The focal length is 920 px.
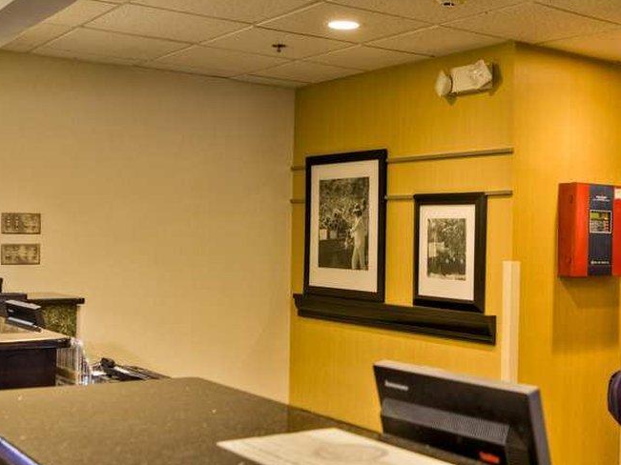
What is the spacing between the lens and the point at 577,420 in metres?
5.82

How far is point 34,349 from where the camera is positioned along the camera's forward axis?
353cm

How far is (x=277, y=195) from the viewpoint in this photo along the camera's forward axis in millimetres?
7967

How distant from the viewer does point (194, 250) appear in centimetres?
758

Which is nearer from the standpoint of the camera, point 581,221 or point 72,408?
point 72,408

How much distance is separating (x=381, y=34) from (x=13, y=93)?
9.07 feet

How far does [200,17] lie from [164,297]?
8.86 feet

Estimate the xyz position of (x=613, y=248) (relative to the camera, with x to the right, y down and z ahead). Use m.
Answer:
(2.02, 0.10, 5.91)

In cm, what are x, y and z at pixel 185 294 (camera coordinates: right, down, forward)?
(-97, 50, 753)

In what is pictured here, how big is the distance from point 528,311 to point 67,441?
14.0ft

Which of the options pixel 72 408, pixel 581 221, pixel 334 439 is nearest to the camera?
pixel 334 439

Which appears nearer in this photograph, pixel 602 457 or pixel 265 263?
pixel 602 457

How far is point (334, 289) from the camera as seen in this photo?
7.32m

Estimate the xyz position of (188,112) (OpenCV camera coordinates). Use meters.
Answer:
(-0.95, -0.95, 7.54)

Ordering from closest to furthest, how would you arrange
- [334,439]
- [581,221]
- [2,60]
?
[334,439] → [581,221] → [2,60]

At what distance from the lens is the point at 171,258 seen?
749 centimetres

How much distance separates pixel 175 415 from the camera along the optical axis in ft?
6.58

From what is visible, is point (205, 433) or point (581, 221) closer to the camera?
point (205, 433)

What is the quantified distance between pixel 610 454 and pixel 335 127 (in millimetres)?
3272

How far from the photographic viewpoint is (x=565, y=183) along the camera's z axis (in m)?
5.79

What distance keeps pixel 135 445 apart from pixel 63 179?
220 inches

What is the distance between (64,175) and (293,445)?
568 cm

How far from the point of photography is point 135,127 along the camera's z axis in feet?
24.0
